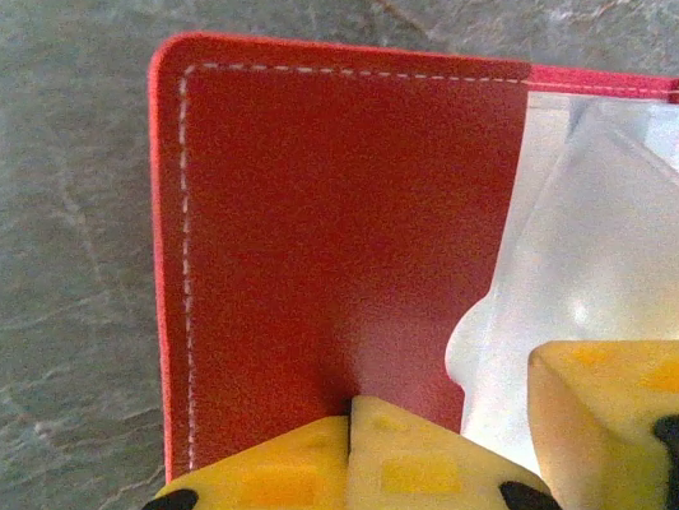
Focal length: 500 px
At what distance from the camera does pixel column 157, row 101 appear?
6 cm

How far is pixel column 246, row 186 from me, looking through this camera?
7 cm

how far away is pixel column 184, row 327 from the camera in this shot
7 cm

If I'm looking through this camera, how far away is pixel column 108, row 365?
8 cm

In this picture, how far from the camera is pixel column 646, row 32?
10 cm

